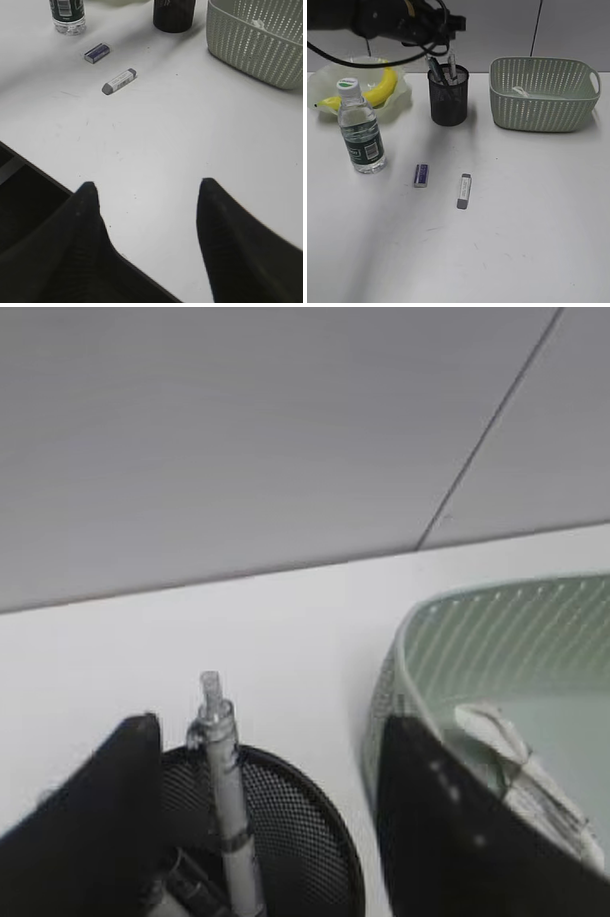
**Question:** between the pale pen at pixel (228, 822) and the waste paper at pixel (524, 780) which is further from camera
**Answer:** The waste paper.

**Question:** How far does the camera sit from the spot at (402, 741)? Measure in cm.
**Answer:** ~10.8 cm.

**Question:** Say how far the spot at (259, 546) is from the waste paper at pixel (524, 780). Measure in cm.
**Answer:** ~17.0 cm.

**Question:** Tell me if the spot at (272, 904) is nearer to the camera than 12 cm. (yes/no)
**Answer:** No.

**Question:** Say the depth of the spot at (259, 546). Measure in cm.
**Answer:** ~38.0 cm.

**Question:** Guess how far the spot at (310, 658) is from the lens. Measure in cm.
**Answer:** ~37.2 cm.

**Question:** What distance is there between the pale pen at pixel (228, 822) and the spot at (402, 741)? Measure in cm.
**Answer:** ~12.8 cm.

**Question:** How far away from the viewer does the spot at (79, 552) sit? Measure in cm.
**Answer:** ~32.9 cm.

